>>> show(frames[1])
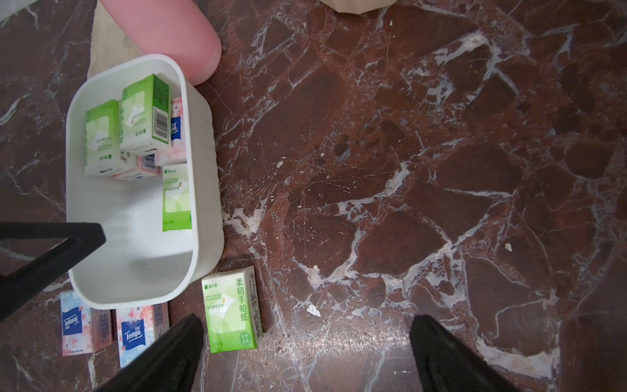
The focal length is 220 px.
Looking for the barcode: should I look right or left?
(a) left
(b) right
a

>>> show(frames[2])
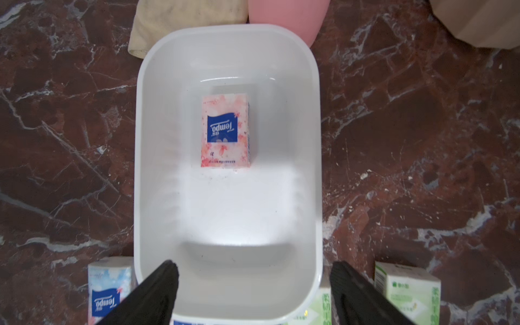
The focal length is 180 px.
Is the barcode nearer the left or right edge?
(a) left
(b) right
b

